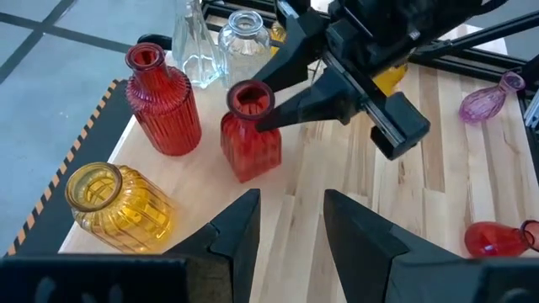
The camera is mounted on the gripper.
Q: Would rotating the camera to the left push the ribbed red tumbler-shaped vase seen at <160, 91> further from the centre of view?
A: no
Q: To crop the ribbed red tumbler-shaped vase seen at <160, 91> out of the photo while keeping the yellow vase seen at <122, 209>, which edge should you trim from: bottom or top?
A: top
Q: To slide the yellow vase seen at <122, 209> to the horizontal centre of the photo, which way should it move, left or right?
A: right
